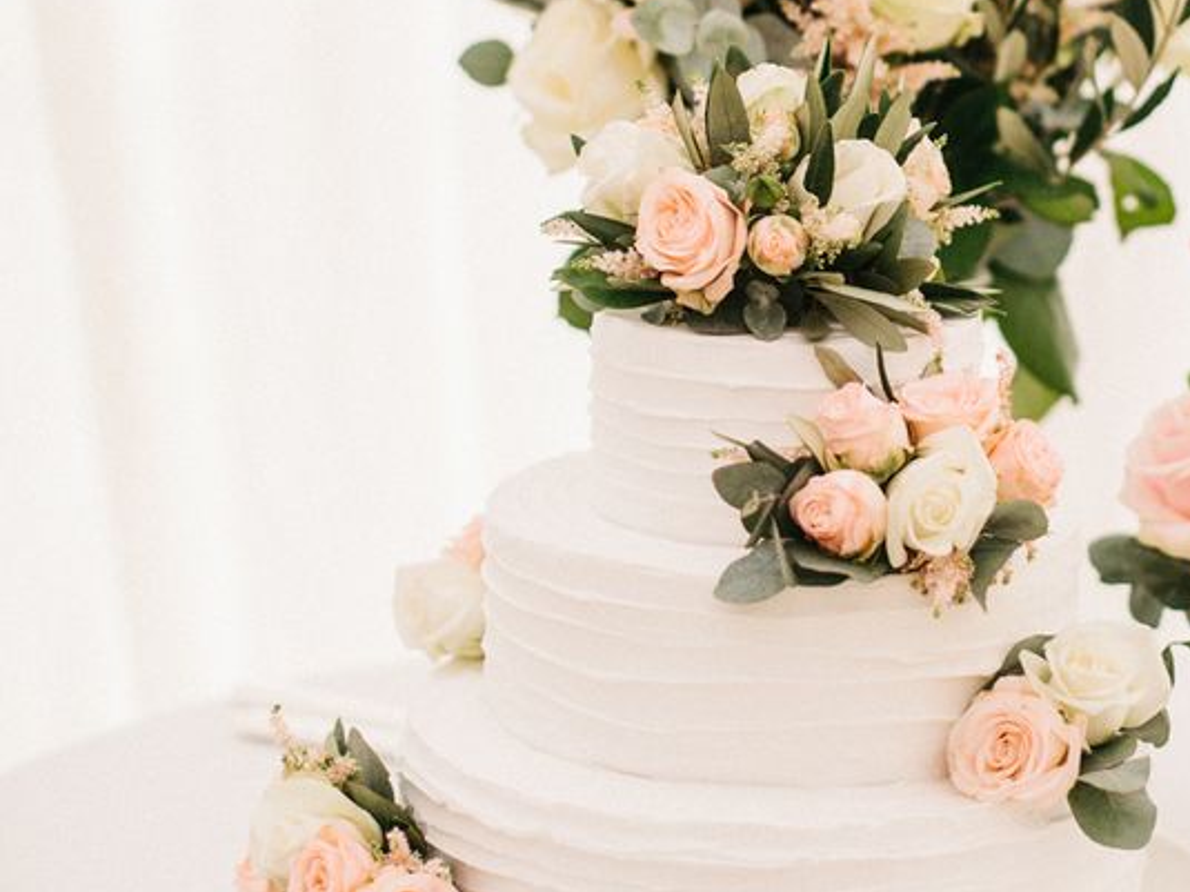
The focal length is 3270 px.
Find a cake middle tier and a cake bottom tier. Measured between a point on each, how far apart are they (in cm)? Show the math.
Cake middle tier: pixel (728, 666), depth ~ 120.1 cm
Cake bottom tier: pixel (750, 884), depth ~ 118.1 cm
Offset in the image plane ~ 7.7 cm
Depth offset = 120.1 - 118.1 = 2.0 cm
Distance = sqrt(offset in the image plane**2 + depth offset**2) = sqrt(7.7**2 + 2.0**2) = 8.0 cm
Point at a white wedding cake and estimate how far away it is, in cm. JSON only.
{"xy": [737, 739], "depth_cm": 120.6}
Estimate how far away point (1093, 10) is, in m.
1.51
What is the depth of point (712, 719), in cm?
120.7
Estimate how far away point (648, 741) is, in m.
1.22
